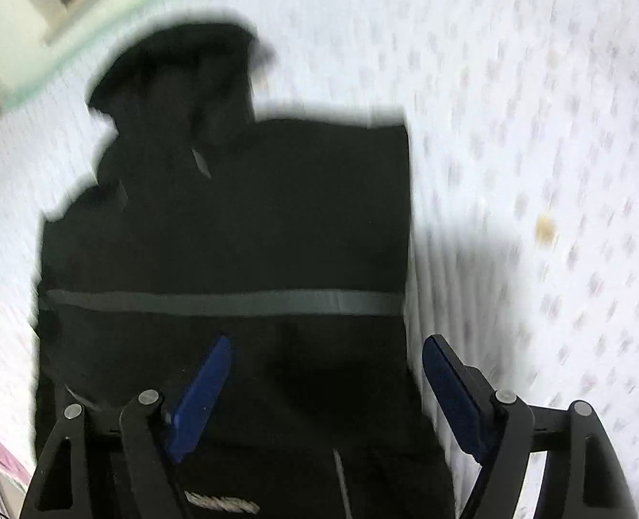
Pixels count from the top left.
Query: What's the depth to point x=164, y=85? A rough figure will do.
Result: 12 inches
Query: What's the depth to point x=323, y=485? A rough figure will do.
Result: 6 inches
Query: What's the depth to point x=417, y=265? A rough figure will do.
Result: 9 inches
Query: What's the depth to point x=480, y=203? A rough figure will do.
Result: 9 inches
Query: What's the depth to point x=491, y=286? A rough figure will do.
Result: 8 inches
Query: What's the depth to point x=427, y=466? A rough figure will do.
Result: 6 inches
